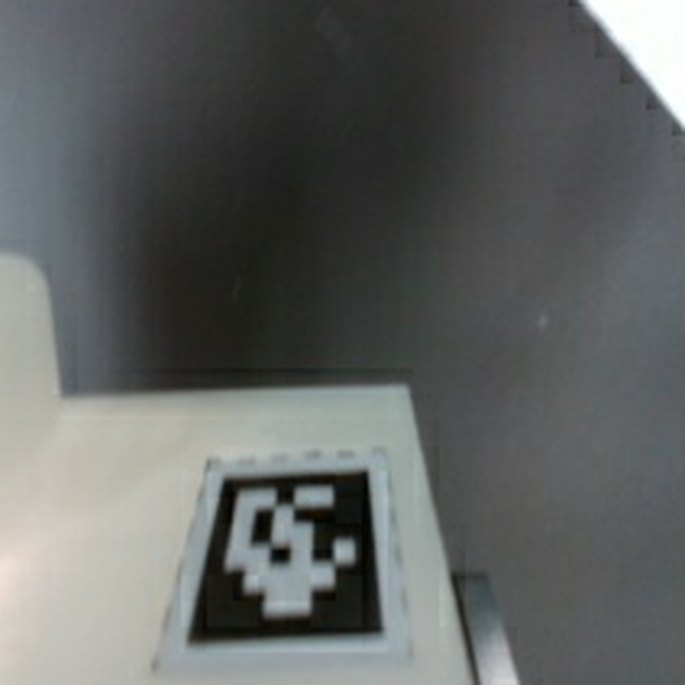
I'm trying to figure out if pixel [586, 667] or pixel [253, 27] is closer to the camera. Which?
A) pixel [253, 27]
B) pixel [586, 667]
A
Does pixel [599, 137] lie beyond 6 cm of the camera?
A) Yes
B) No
A
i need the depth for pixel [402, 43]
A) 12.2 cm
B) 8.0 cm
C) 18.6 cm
A
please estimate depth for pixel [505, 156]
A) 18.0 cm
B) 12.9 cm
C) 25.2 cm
B
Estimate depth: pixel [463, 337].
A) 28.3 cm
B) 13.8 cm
B
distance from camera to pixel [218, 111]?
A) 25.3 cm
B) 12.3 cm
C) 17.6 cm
B
